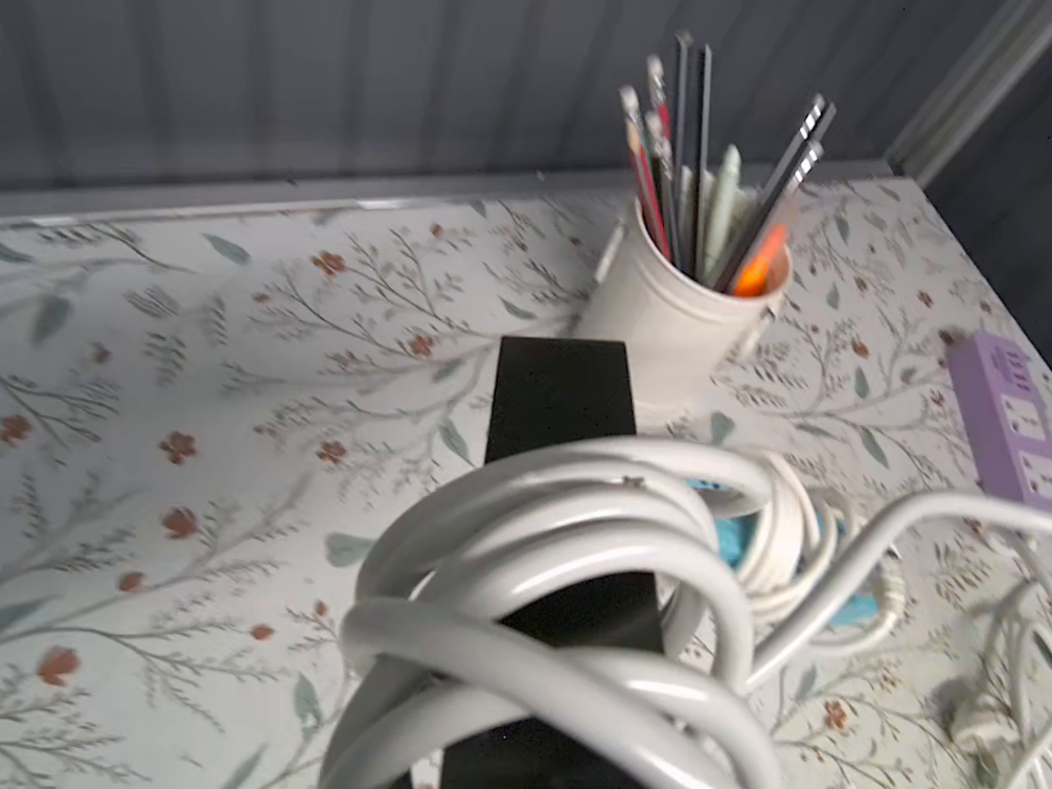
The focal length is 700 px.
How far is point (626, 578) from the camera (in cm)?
10.0
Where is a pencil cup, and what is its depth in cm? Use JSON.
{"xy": [683, 329], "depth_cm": 38.7}
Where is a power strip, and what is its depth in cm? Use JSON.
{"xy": [1004, 411], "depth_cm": 54.0}
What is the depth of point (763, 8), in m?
0.518
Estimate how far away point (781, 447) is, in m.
0.492
